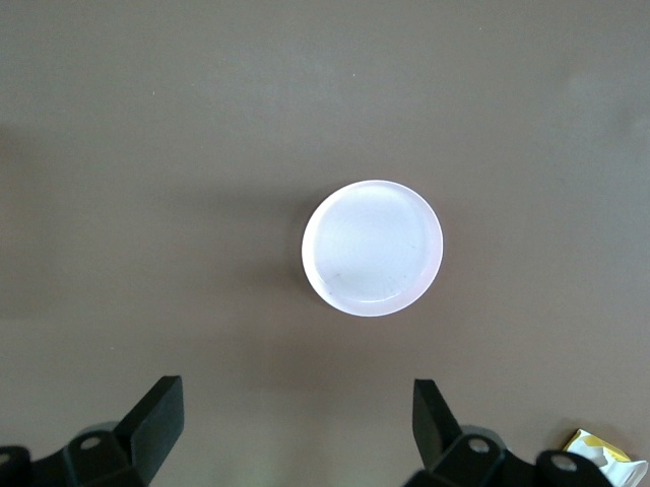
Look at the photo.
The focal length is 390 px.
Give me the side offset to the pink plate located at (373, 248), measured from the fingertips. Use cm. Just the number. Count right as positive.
+7.5
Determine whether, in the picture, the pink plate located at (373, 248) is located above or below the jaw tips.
above
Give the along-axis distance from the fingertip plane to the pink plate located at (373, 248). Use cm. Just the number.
36.8
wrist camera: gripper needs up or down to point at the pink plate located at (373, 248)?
up
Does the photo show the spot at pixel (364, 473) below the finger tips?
yes
